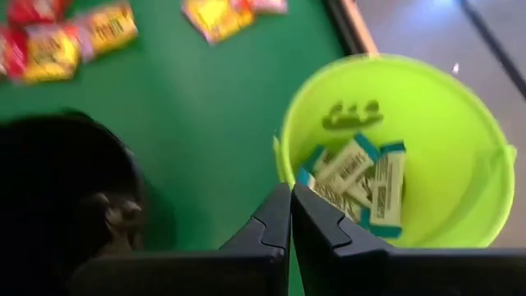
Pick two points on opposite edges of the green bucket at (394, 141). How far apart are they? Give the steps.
True size ≈ 14.6 cm
Opposite edges: (298, 92), (509, 208)
Size in the image = sqrt((509 - 298)^2 + (208 - 92)^2) = 241 px
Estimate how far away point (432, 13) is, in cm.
150.8
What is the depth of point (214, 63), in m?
0.333
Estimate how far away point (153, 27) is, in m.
0.353
